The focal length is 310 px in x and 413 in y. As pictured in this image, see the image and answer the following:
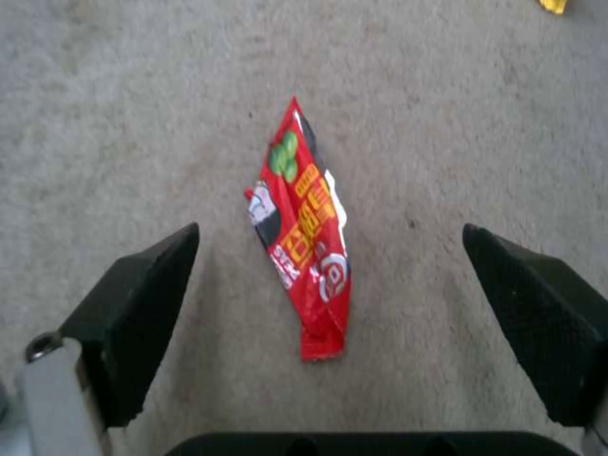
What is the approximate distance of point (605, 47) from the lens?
0.191 metres

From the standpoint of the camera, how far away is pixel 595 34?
7.65 inches

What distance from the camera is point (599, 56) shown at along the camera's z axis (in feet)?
0.626

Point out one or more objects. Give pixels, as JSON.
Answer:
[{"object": "red snack wrapper", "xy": [303, 231]}]

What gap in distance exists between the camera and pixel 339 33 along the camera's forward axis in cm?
18.1

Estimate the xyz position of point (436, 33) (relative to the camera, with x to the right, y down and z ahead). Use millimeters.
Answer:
(81, -87, 184)

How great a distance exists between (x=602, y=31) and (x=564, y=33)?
0.078 feet

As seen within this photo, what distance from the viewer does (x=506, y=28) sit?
0.189 meters

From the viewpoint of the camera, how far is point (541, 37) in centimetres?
19.1

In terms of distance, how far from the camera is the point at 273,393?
12.2cm

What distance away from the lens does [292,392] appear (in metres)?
0.122

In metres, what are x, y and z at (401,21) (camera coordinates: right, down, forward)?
(0.058, -0.091, 0.180)
